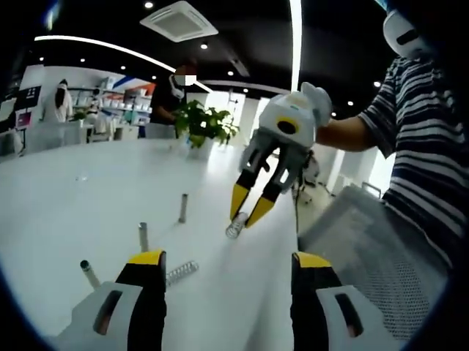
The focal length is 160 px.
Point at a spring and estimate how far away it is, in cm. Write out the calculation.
Position in the image: (233, 230)
Endpoints: (229, 237), (245, 213)
Size in pixels = sqrt((245 - 229)^2 + (237 - 213)^2) = 29 px
Actual size ≈ 3.8 cm
Depth = focal length * actual size / size in pixels = 160 * 3.8 / 29 = 21.0 cm
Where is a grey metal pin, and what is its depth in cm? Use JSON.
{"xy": [142, 226], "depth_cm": 16.1}
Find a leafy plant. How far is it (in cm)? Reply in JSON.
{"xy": [202, 123], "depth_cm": 76.6}
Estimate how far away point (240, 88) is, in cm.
464.7
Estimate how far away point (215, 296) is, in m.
0.151
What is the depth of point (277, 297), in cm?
16.2
